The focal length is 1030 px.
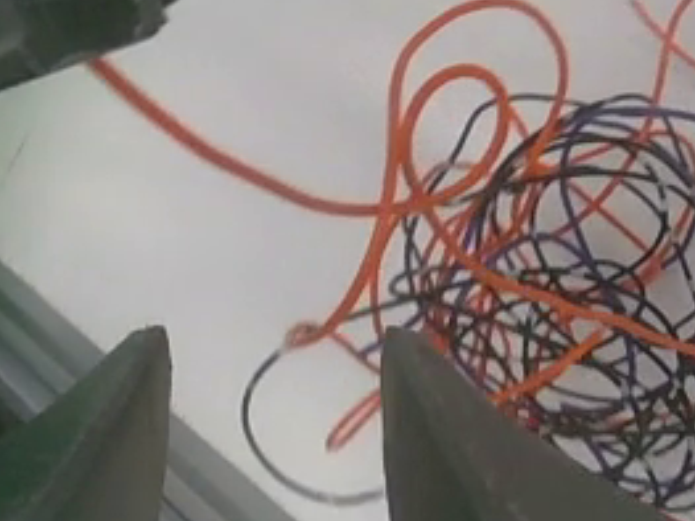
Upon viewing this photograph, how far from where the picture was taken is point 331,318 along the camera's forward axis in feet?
1.208

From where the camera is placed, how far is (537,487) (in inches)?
3.57

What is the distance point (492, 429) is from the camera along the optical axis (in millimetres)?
106

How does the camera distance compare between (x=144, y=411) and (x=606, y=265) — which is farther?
(x=606, y=265)

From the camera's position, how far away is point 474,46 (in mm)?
362

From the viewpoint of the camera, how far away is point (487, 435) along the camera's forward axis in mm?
104

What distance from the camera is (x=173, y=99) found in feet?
1.435

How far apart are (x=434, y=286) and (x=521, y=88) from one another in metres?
0.073

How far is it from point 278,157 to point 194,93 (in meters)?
0.059

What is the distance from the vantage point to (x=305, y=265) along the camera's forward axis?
38.1cm

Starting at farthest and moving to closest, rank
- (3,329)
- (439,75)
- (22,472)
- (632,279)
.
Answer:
1. (3,329)
2. (439,75)
3. (632,279)
4. (22,472)

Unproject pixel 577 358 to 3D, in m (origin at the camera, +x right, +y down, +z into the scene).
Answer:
(0.068, 0.029, 0.314)

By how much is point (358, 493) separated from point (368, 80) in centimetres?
14.9

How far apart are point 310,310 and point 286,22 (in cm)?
12.0

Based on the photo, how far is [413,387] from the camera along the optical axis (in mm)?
120

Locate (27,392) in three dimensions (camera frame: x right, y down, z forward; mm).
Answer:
(-139, 57, 440)

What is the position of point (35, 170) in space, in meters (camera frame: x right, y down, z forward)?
(-0.147, -0.042, 0.477)

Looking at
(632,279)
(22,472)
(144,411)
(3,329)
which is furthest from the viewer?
(3,329)

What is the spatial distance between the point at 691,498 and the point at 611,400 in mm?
34

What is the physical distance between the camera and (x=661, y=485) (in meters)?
0.297

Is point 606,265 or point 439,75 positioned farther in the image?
point 439,75

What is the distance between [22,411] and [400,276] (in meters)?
0.188

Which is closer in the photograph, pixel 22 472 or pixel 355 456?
pixel 22 472
